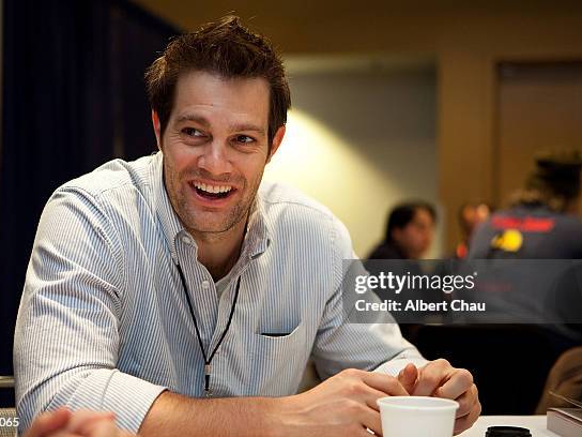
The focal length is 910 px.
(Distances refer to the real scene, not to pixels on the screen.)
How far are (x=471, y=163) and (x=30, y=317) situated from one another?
516 cm

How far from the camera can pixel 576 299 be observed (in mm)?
1603

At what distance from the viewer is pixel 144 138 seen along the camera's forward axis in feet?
16.5

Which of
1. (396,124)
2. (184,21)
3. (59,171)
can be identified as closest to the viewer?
(59,171)

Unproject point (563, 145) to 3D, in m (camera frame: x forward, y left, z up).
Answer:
(6.03, -1.81, 0.49)

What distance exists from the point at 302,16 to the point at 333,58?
37 cm

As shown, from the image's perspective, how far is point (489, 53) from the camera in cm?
616

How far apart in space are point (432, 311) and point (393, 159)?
553 centimetres

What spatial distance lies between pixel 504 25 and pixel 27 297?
17.5 ft

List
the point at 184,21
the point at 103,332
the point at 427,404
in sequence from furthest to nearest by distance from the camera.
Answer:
1. the point at 184,21
2. the point at 103,332
3. the point at 427,404

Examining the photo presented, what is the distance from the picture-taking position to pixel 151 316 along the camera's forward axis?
1.50m

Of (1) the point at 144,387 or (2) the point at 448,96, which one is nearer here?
(1) the point at 144,387

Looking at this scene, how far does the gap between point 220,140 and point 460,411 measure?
555 mm

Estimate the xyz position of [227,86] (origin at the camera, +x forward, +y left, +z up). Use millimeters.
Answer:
(1449, 102, 211)

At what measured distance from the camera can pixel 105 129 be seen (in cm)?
468

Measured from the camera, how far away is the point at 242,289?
157 cm

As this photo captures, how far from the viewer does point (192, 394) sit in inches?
59.7

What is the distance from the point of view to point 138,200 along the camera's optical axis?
5.04 ft

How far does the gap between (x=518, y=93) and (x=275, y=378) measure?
4.98m

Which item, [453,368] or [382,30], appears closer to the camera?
[453,368]

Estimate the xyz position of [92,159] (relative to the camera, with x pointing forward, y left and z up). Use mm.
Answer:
(4500, 987, 295)

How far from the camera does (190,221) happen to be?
4.99 ft

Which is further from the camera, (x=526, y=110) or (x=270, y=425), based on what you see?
(x=526, y=110)
